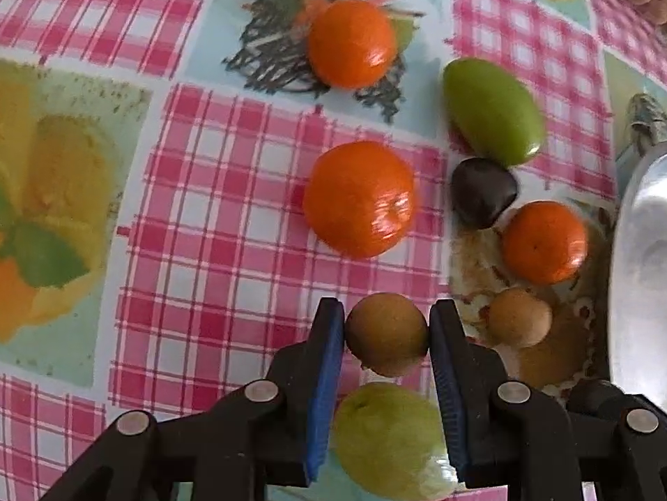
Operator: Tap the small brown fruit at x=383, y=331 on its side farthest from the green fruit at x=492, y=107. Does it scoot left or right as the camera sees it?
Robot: Right
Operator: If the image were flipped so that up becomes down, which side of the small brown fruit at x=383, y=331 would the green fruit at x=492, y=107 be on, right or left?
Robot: Right
